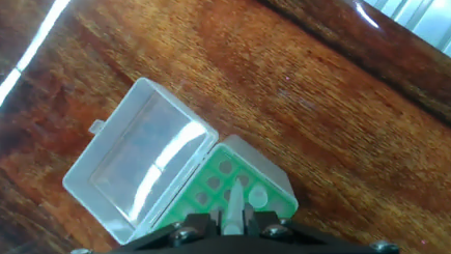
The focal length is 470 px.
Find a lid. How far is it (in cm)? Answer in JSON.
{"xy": [147, 149], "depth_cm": 51.5}
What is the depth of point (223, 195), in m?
0.395
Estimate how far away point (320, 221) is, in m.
0.525
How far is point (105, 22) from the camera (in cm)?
53.6
